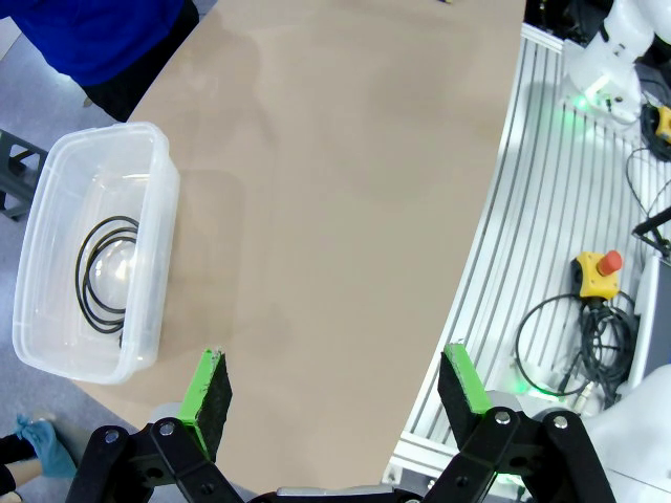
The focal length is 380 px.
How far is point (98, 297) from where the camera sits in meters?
0.49

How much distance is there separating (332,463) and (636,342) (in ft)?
1.98

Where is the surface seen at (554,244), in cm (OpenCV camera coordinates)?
(42.1, -2.8, 64.2)

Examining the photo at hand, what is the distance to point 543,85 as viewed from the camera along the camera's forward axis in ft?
2.38

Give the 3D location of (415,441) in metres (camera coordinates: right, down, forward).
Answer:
(0.137, 0.305, 0.577)

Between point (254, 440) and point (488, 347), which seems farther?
point (488, 347)

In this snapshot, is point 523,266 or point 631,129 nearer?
point 523,266

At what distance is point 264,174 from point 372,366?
305 mm

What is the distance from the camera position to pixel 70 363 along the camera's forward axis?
0.41 meters

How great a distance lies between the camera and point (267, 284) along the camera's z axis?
49.7 centimetres

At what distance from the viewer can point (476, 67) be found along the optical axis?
1.870 feet

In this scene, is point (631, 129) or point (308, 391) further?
point (631, 129)

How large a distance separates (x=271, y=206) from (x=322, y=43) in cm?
31.8

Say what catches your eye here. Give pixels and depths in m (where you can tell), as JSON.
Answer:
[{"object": "yellow emergency-stop box", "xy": [598, 272], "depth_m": 0.564}, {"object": "clear plastic bin", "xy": [55, 225]}]

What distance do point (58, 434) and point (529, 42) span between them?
7.500 feet

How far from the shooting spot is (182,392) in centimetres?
46.7

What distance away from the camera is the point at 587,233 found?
0.65 metres

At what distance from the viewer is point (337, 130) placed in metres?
0.55
